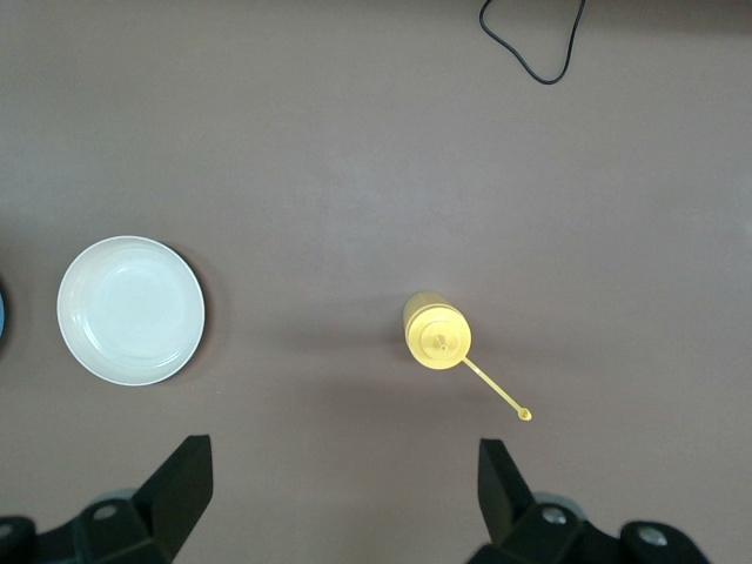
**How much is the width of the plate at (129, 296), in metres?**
It's about 0.194 m across.

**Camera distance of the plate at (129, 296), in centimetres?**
The camera is 60.8 cm from the plate at (129, 296).

